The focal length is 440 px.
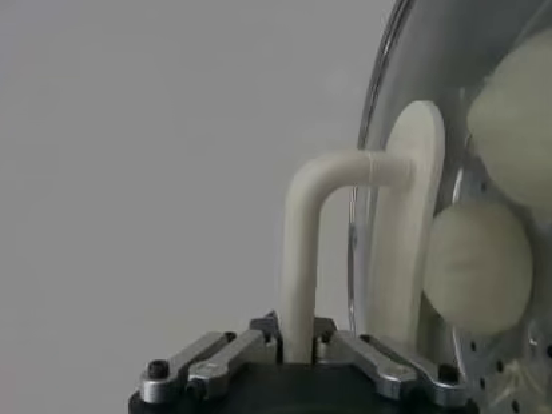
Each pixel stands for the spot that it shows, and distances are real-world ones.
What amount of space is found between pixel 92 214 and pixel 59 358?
17.6 cm

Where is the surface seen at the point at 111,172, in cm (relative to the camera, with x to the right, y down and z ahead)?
(-17.9, -3.7, 47.9)

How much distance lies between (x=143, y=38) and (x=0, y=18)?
0.486ft

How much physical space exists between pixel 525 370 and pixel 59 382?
19.14 inches

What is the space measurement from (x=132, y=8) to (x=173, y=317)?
33.4cm

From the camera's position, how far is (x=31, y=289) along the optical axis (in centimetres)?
49.0

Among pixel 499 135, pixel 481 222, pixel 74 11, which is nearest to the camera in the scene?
pixel 499 135

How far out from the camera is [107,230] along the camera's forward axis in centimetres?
48.7

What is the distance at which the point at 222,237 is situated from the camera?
0.495 meters

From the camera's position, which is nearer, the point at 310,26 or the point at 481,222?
the point at 481,222

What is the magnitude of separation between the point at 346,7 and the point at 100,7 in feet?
0.837

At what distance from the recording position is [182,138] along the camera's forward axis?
18.74 inches

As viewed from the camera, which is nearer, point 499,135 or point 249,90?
point 499,135

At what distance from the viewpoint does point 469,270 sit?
0.239 meters

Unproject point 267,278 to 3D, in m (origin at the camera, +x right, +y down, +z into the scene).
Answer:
(-0.009, 0.082, 0.505)

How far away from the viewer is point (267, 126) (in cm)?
48.1

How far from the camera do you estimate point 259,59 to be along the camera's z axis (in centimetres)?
47.1

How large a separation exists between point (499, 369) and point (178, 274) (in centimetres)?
33.9

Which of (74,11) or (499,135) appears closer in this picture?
(499,135)

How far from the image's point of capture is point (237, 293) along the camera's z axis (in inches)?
19.84

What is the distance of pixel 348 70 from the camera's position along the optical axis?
0.481m

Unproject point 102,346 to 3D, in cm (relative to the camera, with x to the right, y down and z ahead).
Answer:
(-20.2, 16.2, 50.3)

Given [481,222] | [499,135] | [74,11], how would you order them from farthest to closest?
[74,11] > [481,222] > [499,135]
